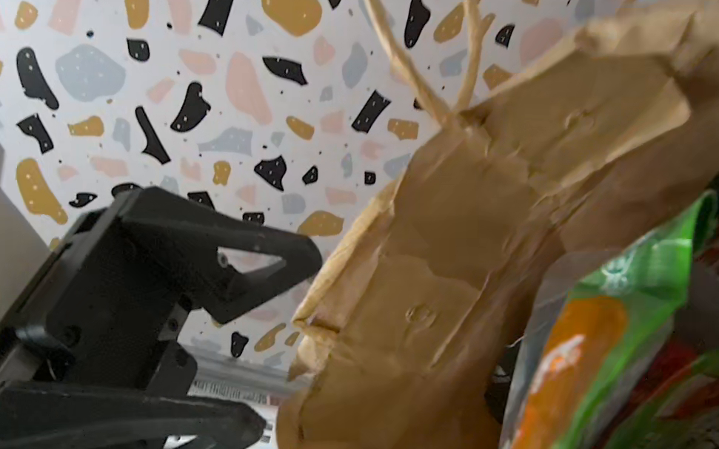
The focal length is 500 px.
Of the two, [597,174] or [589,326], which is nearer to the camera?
[589,326]

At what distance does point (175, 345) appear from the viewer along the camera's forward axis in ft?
0.750

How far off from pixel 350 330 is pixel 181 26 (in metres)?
0.495

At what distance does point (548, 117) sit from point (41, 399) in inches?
6.46

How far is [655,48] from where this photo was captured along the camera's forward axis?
9.7cm

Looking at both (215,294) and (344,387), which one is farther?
(215,294)

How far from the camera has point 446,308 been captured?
0.162 m

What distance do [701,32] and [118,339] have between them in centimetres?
21.3

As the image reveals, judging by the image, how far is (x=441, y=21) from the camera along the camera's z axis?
585 mm

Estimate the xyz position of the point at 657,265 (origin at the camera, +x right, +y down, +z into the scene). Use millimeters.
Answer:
(56, 7, 85)

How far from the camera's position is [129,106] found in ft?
1.983

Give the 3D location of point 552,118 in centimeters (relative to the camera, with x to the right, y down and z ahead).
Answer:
(4.9, -2.5, 12.4)

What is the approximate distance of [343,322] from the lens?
0.515ft

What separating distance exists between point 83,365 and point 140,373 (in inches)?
1.05

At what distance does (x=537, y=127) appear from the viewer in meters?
0.127

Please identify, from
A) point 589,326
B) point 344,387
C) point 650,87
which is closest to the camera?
point 589,326

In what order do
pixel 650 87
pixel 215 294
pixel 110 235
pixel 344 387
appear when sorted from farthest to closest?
pixel 215 294
pixel 110 235
pixel 344 387
pixel 650 87

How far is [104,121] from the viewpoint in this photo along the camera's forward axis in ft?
2.001

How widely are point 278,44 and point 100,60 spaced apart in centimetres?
17.5

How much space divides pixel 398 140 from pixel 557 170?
516mm

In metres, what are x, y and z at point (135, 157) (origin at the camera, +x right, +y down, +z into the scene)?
(-0.244, -0.063, 0.631)

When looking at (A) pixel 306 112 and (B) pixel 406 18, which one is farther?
(A) pixel 306 112

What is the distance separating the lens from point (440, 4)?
57.8cm
